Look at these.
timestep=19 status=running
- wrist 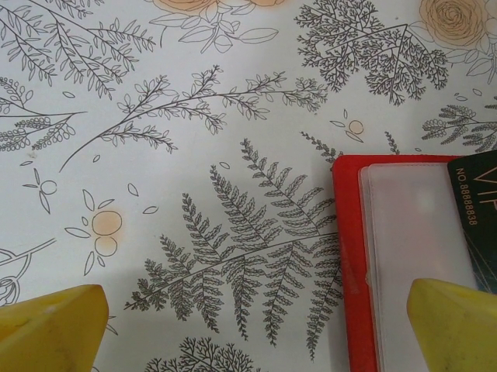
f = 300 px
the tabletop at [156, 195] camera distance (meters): 0.137
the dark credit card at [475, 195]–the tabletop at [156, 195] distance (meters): 0.139
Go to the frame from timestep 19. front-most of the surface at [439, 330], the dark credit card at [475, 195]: surface at [439, 330]
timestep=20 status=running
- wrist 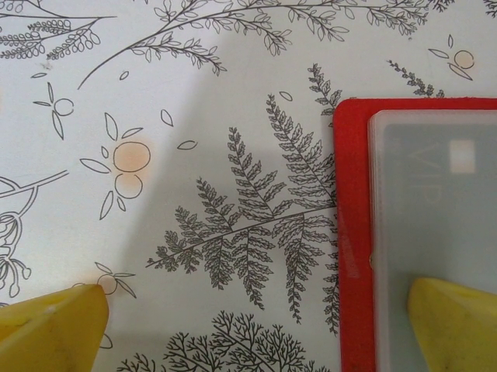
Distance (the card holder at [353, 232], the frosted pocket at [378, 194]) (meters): 0.016
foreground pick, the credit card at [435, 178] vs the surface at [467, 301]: surface at [467, 301]
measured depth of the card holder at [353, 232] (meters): 0.101
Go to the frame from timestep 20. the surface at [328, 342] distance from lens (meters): 0.099
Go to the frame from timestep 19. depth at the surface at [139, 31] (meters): 0.148
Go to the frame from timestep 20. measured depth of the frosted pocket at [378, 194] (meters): 0.103
